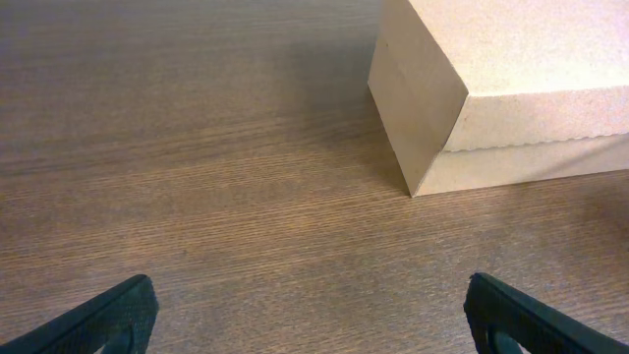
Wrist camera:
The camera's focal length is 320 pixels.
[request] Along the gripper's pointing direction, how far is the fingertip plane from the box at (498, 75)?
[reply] 10.1 cm
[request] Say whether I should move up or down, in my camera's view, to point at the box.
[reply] up
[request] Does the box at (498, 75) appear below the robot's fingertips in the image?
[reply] no
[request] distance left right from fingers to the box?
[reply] 9.6 cm right
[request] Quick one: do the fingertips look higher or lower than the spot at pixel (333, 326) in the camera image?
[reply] higher
